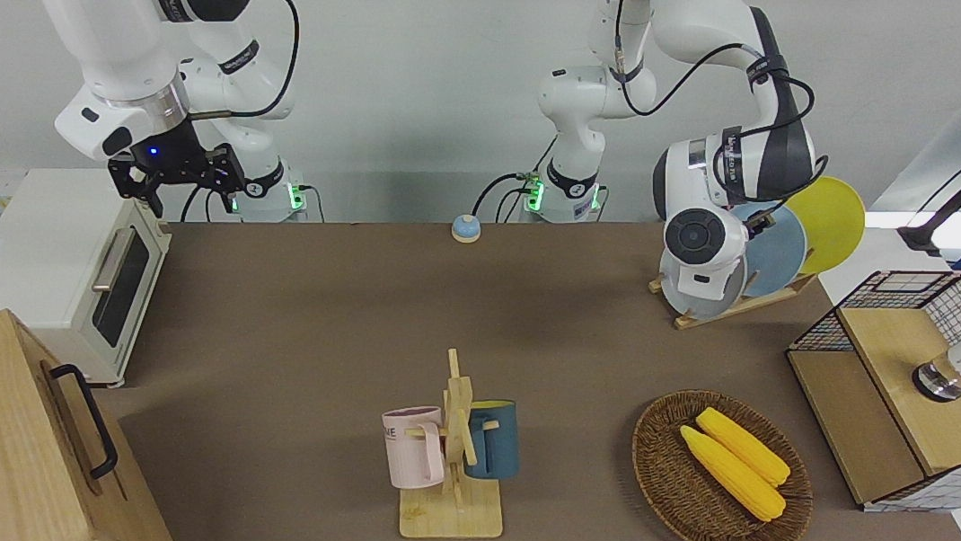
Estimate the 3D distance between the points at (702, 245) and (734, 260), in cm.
13.8
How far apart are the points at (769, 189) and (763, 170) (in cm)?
2.7
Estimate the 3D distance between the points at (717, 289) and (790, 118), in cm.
25.3
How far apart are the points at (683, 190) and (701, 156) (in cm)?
4.9
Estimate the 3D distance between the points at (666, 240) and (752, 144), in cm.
14.8
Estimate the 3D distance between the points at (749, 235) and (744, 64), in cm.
28.8
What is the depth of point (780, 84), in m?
0.68
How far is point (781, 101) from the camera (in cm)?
67.7
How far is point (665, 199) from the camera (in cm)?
74.8
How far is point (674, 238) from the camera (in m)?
0.71
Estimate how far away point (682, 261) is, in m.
0.72
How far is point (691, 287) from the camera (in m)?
0.84
